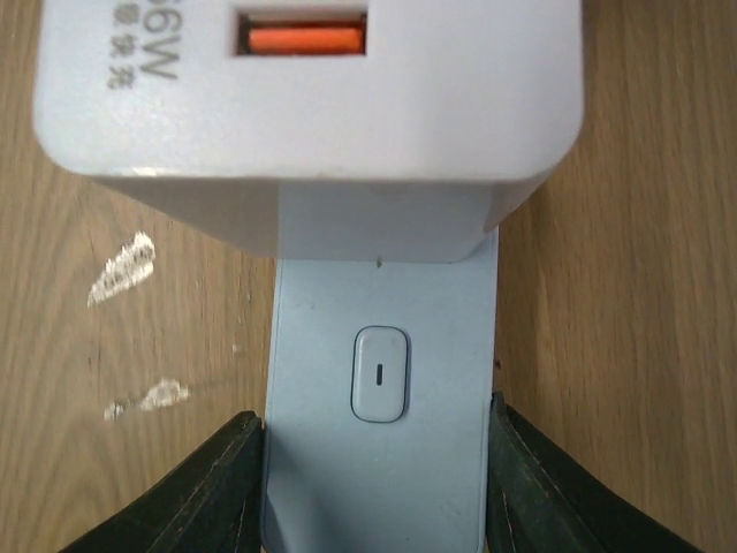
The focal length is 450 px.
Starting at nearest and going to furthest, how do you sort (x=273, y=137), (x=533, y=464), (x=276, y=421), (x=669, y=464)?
1. (x=273, y=137)
2. (x=533, y=464)
3. (x=276, y=421)
4. (x=669, y=464)

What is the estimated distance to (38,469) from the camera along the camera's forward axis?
0.11 m

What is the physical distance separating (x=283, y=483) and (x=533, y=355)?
6.7 cm

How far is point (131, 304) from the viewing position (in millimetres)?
116

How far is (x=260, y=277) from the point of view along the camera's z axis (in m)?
0.12

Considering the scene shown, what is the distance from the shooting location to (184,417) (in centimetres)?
11.3

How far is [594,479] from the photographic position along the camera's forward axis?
0.201 feet

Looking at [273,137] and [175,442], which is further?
[175,442]

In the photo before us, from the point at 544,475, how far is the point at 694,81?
0.12 meters

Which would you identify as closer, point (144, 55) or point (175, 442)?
point (144, 55)

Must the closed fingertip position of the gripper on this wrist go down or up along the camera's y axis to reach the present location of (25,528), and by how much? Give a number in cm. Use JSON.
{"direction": "down", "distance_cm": 2.9}

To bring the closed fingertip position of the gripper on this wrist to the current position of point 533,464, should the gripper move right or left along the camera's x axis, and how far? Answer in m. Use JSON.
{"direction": "right", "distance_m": 0.023}

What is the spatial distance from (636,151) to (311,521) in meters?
0.12

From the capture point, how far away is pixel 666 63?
11.9cm

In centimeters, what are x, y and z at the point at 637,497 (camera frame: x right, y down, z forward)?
(6.6, 5.4, 11.0)

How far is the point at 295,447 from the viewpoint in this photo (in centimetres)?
8.6

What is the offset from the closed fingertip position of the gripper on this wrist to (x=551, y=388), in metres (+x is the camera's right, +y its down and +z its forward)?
(0.045, -0.005, 0.017)

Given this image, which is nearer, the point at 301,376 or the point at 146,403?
the point at 301,376

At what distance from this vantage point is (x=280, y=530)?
85 millimetres

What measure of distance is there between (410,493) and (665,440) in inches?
2.80

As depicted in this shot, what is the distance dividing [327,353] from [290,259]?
0.066 ft

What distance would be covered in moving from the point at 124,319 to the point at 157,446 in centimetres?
3.3

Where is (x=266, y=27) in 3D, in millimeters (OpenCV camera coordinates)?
(-11, -28, 49)

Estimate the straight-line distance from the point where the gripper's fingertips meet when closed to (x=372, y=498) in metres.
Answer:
0.01

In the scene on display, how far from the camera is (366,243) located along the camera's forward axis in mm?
73

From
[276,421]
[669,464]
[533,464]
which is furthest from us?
[669,464]

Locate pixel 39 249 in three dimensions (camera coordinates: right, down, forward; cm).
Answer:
(-8.7, -0.8, 11.7)
